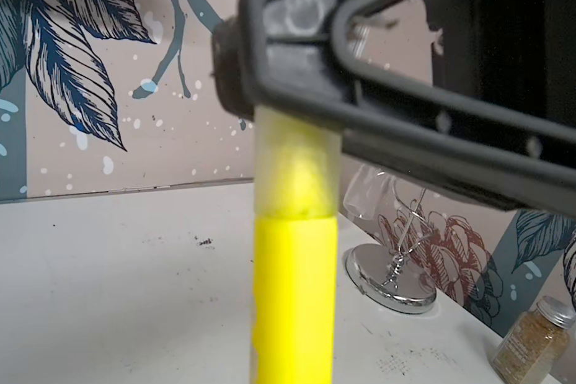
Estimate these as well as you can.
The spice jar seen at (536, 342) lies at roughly 52.5 cm from the camera.
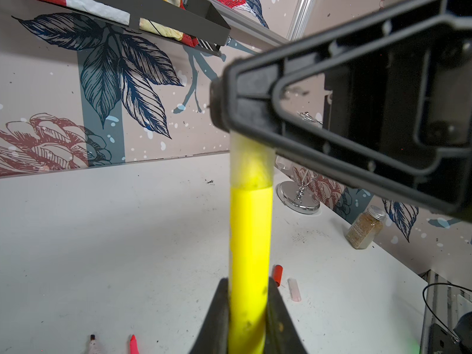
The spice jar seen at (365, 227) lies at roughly 53.1 cm from the camera.
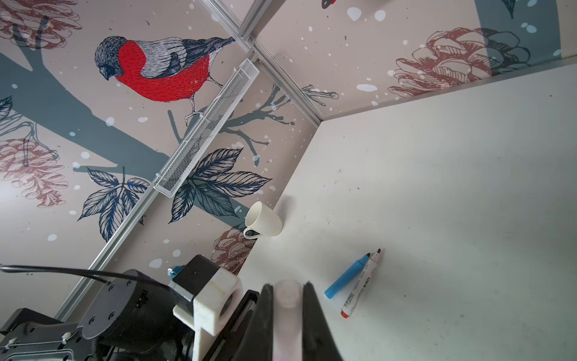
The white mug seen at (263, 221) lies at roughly 60.8 cm from the camera.
